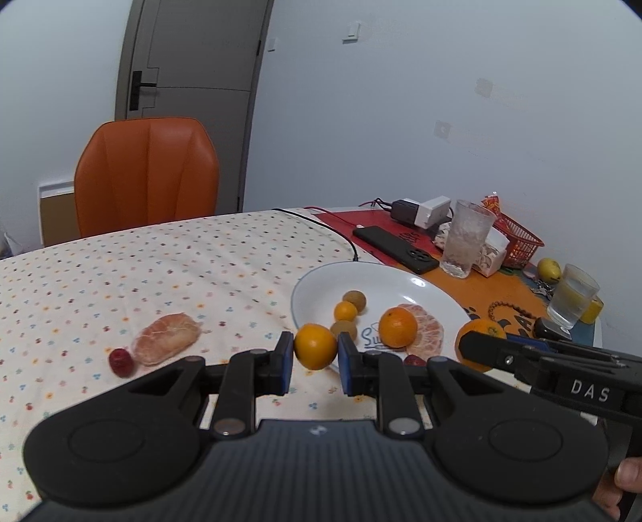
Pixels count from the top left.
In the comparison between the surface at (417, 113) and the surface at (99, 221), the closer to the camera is the surface at (99, 221).
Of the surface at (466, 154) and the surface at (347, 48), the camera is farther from the surface at (347, 48).
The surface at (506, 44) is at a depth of 53.9 cm.
